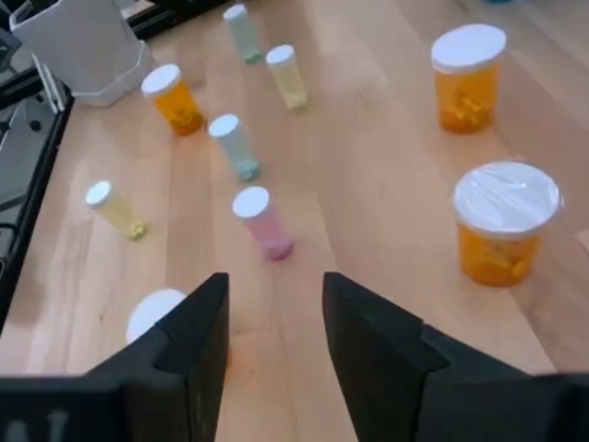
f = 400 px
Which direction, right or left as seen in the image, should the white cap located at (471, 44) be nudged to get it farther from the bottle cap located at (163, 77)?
Right.

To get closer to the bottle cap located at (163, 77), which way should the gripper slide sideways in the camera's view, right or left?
Left.

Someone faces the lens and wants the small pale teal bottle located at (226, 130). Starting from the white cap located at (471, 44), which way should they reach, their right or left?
Right.

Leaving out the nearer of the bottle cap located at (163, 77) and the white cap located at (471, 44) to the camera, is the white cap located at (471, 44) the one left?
No.

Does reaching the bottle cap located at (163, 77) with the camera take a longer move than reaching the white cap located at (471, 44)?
Yes.

